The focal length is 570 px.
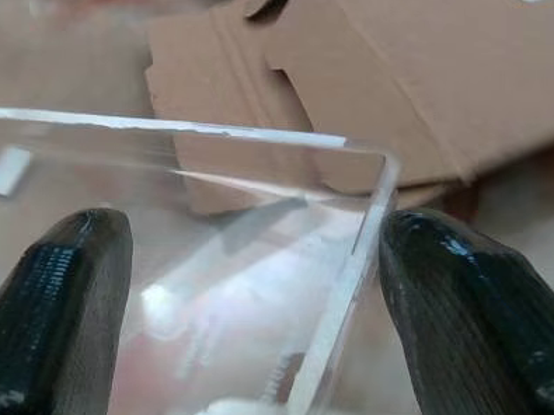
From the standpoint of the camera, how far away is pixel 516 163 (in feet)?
0.491

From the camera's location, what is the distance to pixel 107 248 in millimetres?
83

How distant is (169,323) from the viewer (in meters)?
0.159

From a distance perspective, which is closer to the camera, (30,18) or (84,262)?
(84,262)

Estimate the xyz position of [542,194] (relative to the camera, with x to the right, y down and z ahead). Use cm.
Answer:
(6.3, -0.3, 14.4)

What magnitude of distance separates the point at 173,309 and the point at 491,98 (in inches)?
3.97

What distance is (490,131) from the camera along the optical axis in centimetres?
13.8

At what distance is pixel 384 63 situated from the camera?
16.4cm

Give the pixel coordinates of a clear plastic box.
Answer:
[181,258]

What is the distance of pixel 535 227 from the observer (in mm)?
140

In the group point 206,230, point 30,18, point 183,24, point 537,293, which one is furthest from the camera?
point 30,18

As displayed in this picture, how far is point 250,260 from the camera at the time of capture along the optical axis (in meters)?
0.161

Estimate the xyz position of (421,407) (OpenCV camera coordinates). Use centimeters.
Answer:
(2.3, 3.3, 9.7)

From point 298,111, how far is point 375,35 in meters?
0.032

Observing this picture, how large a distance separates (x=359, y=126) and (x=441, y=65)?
27 mm

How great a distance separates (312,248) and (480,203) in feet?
0.144

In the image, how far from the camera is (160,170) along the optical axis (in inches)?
7.55

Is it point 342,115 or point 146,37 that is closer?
point 342,115
